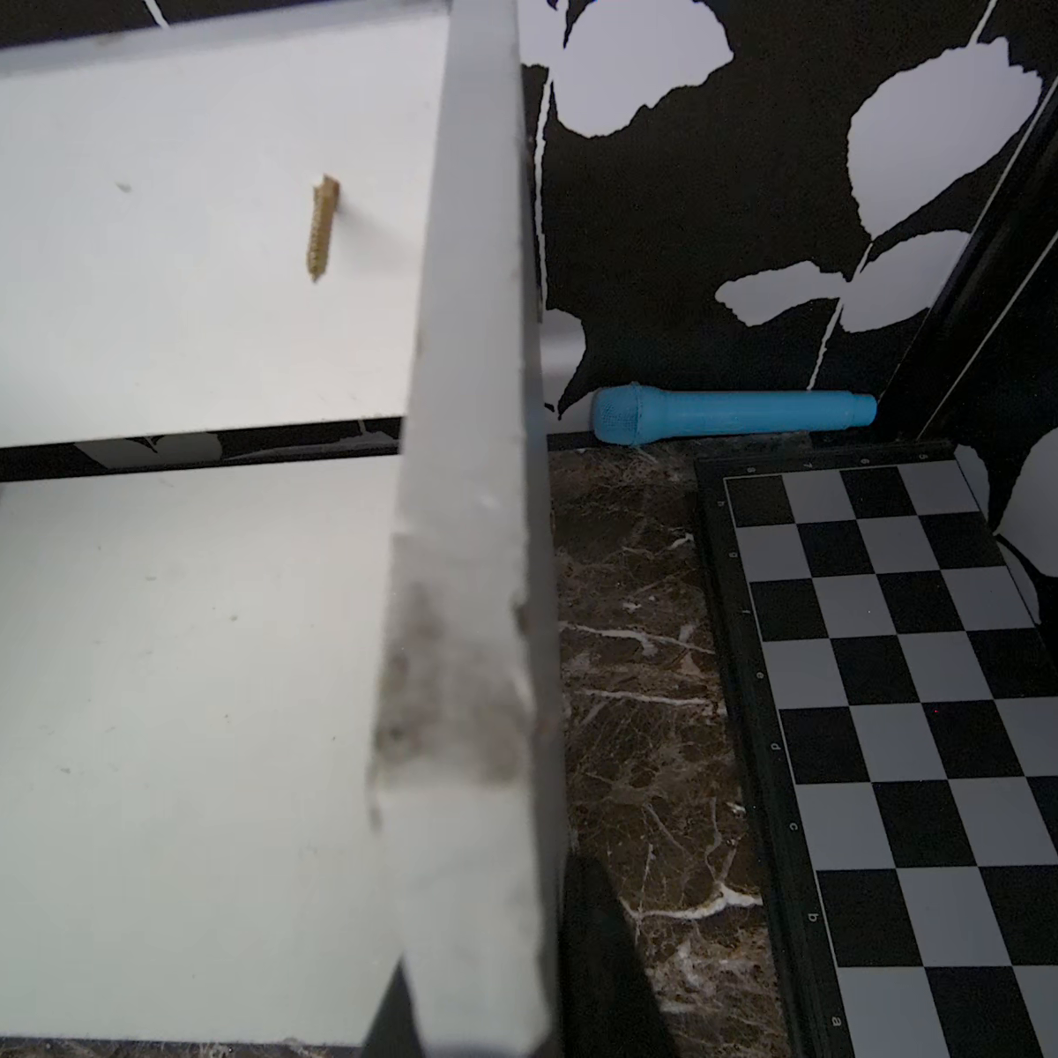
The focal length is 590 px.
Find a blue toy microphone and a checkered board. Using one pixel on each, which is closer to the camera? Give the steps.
Blue toy microphone: at (637, 413), depth ≈ 47.1 cm
Checkered board: at (972, 927), depth ≈ 28.8 cm
Depths: 28.8 < 47.1
Answer: checkered board
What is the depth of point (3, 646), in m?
0.187
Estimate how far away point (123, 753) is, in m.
0.168
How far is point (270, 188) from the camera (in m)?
0.119
